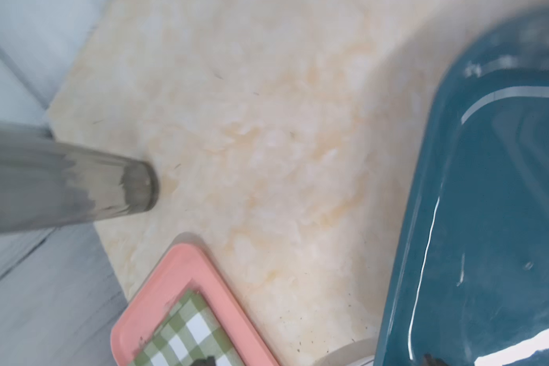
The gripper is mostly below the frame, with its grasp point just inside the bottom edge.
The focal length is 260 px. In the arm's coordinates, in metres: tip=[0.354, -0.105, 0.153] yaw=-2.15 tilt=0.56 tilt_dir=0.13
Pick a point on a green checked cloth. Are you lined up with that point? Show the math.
Green checked cloth: at (191, 336)
Spot straight below the gripper: (369, 270)
Gap right in the image ≈ -0.182 m
Gap up in the image ≈ -0.081 m
Image right, in the arm's axes = (cos(yaw), sin(yaw)) = (cos(-2.15), sin(-2.15)) = (-0.547, -0.837)
Image up, in the arm's axes = (-sin(yaw), cos(yaw)) = (0.837, -0.547)
Move = gap right · image right + gap up · image up = -0.182 · (-0.547, -0.837) + (-0.081) · (0.837, -0.547) = (0.032, 0.197) m
Goal = tip + move = (0.354, -0.105) + (0.032, 0.197) = (0.386, 0.092) m
Distance to move = √(0.032² + 0.197²) = 0.200 m
Lined up (within 0.02 m)? 0.200 ≥ 0.02, so no
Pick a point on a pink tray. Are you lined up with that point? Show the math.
Pink tray: at (183, 270)
Spot straight below the gripper: (369, 270)
Gap right in the image ≈ -0.207 m
Gap up in the image ≈ -0.021 m
Image right, in the arm's axes = (cos(yaw), sin(yaw)) = (cos(-2.15), sin(-2.15)) = (-0.547, -0.837)
Image up, in the arm's axes = (-sin(yaw), cos(yaw)) = (0.837, -0.547)
Move = gap right · image right + gap up · image up = -0.207 · (-0.547, -0.837) + (-0.021) · (0.837, -0.547) = (0.096, 0.185) m
Goal = tip + move = (0.354, -0.105) + (0.096, 0.185) = (0.450, 0.080) m
Distance to move = √(0.096² + 0.185²) = 0.208 m
Lined up (within 0.02 m)? 0.208 ≥ 0.02, so no
